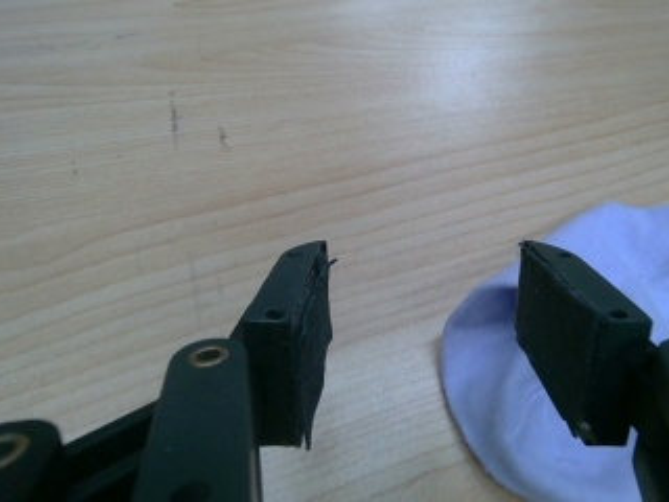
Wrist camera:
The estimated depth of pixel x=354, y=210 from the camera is 0.19 m.
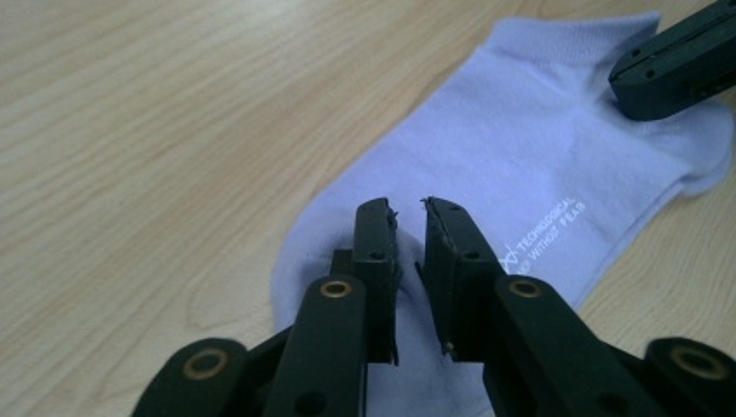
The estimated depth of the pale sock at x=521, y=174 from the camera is 0.13 m.
